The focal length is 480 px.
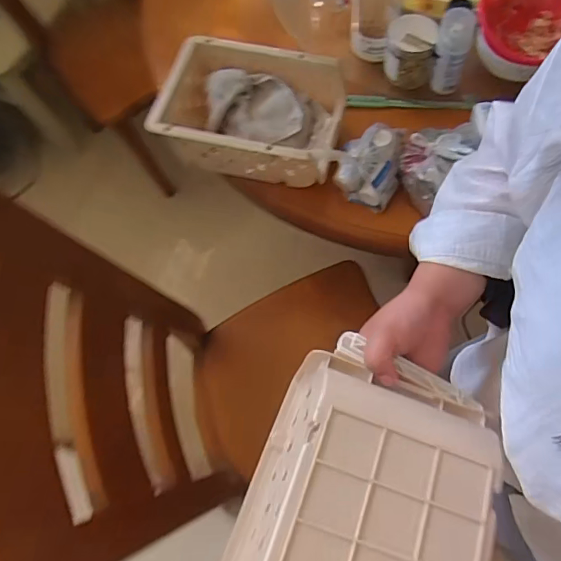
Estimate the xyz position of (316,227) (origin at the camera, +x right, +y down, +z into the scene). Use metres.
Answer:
(0.065, -0.090, 0.809)

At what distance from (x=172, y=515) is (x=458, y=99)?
0.819 meters

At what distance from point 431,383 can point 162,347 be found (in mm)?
628

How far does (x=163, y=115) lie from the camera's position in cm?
80.0

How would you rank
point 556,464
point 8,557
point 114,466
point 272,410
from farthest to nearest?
point 272,410 → point 114,466 → point 8,557 → point 556,464

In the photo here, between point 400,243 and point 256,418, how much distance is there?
48.5 cm

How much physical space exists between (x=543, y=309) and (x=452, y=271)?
0.511 ft

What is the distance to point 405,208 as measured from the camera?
2.484 feet

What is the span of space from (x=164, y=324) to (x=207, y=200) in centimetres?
149.9

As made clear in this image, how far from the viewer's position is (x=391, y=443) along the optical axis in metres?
0.354

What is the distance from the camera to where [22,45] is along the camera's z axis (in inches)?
58.38

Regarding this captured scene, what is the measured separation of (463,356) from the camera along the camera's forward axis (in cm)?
53.8

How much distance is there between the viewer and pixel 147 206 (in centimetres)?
230.4

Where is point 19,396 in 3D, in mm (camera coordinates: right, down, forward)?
(-318, 144, 650)

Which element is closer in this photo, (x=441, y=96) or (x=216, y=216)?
(x=441, y=96)

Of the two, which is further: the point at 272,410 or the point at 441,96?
the point at 272,410

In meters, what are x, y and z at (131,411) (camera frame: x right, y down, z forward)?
(-0.232, 0.209, 0.812)

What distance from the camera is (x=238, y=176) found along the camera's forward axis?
830 millimetres

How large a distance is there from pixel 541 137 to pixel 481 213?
0.539 feet

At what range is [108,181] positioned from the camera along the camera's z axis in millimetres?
2110

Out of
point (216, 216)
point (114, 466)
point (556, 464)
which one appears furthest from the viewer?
point (216, 216)

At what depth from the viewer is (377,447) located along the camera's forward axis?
35.2 cm

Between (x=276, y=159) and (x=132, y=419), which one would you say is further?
(x=132, y=419)
